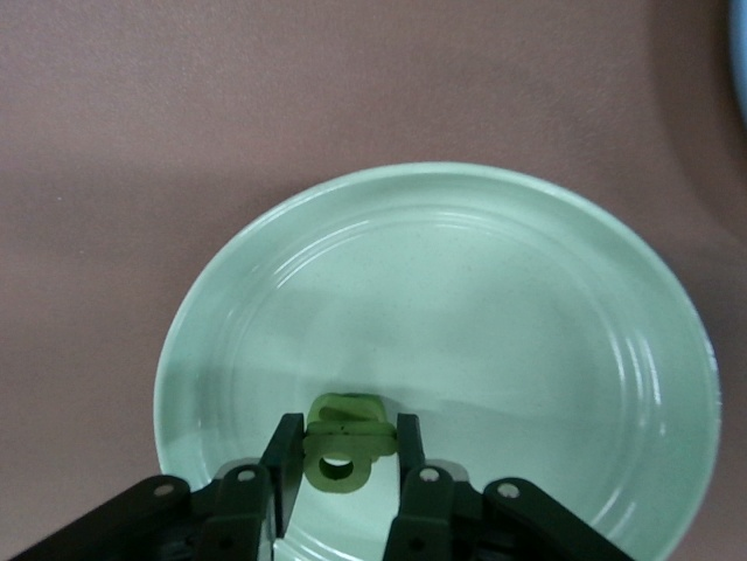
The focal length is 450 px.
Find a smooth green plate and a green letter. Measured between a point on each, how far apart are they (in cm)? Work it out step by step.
Smooth green plate: pixel (525, 305), depth: about 16.8 cm
Green letter: pixel (340, 434), depth: about 15.4 cm
Offset across the image: about 8.0 cm
Depth offset = 16.8 - 15.4 = 1.4 cm
Total distance = sqrt(offset across the image^2 + depth offset^2) = sqrt(8.0^2 + 1.4^2) = 8.1 cm
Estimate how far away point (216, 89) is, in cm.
15.8
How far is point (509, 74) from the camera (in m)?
0.152
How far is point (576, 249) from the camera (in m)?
0.154
